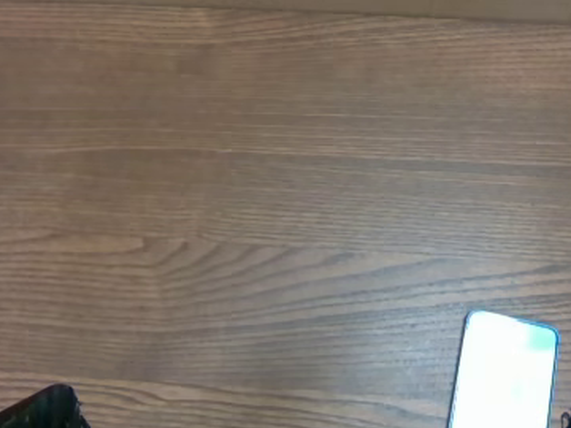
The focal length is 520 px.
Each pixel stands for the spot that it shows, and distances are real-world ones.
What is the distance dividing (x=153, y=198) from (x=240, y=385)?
7.35 inches

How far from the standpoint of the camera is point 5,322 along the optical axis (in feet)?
1.51

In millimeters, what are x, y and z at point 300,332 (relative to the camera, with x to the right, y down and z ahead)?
(13, 99, 428)

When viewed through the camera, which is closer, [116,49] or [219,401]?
[219,401]

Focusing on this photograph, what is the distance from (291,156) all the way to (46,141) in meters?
0.23

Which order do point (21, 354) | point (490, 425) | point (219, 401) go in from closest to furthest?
point (490, 425) → point (219, 401) → point (21, 354)

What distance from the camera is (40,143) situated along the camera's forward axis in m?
0.52

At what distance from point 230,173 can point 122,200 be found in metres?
0.10

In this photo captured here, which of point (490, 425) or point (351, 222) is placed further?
point (351, 222)

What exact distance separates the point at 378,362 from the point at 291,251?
0.395 feet

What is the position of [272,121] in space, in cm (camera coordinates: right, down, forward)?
(-1.2, -8.8, 50.0)

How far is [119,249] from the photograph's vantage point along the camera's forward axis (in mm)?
471

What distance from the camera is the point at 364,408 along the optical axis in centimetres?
40.2

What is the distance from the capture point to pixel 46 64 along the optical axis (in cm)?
54.9

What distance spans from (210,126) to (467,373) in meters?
0.32

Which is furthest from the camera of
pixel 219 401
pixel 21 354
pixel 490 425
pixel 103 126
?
pixel 103 126

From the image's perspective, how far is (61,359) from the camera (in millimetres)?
443

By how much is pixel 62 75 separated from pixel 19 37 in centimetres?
7.1

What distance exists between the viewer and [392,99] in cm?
49.5

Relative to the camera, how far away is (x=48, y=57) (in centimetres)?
55.2

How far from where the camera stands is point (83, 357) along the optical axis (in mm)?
441

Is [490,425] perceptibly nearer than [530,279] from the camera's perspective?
Yes

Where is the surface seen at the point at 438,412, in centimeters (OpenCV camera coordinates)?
(12.2, 15.9, 39.5)
